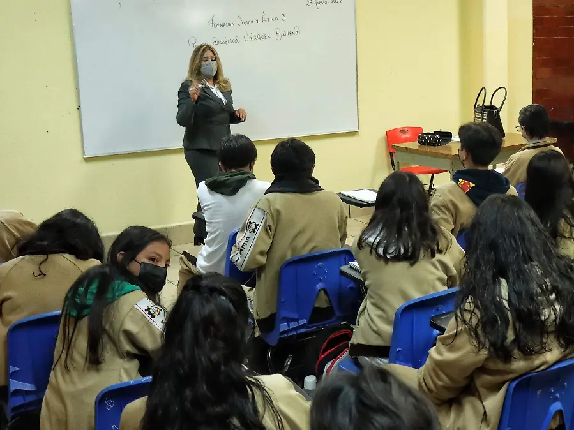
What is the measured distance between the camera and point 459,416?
6.51ft

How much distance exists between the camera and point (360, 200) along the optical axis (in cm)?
413

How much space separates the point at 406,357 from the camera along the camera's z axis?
8.13 ft

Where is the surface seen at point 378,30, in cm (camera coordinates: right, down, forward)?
(77, -156, 639)

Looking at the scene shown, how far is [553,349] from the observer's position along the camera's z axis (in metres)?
1.92

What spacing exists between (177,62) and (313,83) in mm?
1162

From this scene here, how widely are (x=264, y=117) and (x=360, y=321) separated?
3.59m

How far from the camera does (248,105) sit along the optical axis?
6013mm

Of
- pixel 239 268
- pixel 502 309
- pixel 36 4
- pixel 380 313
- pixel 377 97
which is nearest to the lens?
pixel 502 309

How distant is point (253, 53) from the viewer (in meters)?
5.91

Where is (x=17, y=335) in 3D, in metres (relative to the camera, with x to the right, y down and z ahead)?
(-0.85, 0.38, 2.44)

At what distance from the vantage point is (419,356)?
98.8 inches

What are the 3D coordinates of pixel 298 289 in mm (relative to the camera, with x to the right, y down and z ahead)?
(47, 306, 3102)

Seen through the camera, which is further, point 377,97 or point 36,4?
point 377,97

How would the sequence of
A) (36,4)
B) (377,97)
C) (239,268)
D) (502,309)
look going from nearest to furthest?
(502,309)
(239,268)
(36,4)
(377,97)

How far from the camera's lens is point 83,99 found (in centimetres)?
548

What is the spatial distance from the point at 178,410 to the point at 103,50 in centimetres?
438

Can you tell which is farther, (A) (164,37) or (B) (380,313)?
(A) (164,37)

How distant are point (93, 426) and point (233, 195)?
163 centimetres

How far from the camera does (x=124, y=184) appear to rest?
18.9ft

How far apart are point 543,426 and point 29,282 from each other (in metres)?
1.69

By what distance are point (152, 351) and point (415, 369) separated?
0.75m

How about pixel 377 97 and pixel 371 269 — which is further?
pixel 377 97
